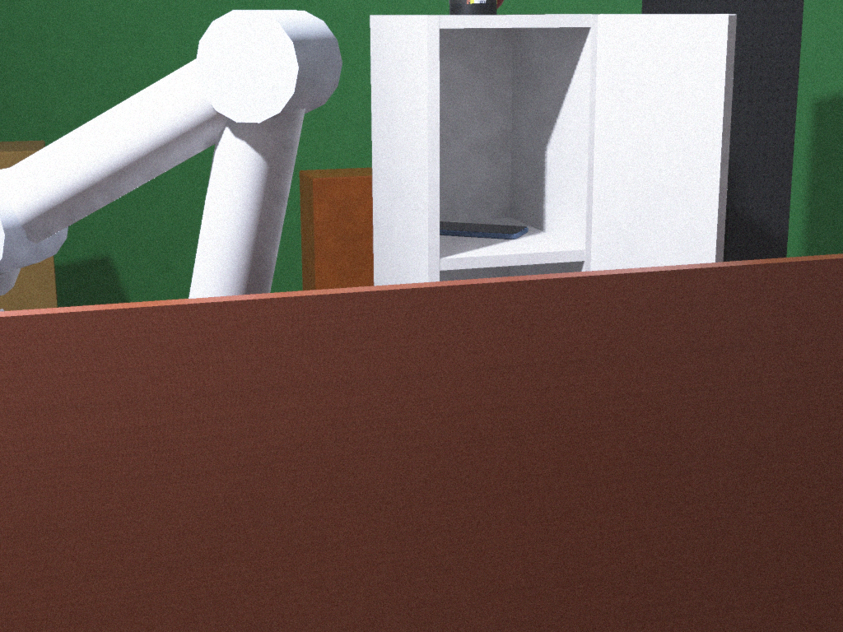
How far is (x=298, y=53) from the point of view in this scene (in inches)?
44.74

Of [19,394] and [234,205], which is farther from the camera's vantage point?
[234,205]

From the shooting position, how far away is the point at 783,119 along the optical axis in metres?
2.331

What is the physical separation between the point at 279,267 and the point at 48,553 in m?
3.557

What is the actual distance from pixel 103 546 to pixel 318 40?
1.692ft

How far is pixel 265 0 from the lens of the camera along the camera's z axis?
4370 mm

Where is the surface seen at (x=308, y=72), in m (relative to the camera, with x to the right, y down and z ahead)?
(-0.107, -0.231, 1.157)

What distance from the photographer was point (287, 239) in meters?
4.561

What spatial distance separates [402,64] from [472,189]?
0.307 metres

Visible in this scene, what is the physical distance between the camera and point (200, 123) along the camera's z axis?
118.7 centimetres

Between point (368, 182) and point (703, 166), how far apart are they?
197.3cm

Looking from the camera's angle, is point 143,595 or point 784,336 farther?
point 784,336

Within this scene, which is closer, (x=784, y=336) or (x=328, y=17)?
(x=784, y=336)

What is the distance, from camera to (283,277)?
181.21 inches

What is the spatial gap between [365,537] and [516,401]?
7.56 inches

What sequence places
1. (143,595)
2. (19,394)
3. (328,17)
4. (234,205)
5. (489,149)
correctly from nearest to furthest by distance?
(19,394), (143,595), (234,205), (489,149), (328,17)

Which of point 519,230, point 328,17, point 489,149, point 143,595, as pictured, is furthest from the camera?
point 328,17

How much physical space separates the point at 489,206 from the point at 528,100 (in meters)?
0.184

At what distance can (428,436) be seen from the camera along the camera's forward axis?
1148 mm

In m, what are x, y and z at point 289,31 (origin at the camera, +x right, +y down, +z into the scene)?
(-0.123, -0.265, 1.137)

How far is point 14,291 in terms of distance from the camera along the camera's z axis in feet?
10.064

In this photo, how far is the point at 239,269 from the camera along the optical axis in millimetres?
1223

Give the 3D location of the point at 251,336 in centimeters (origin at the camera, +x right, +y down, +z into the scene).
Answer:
(-15.0, 1.8, 107.6)
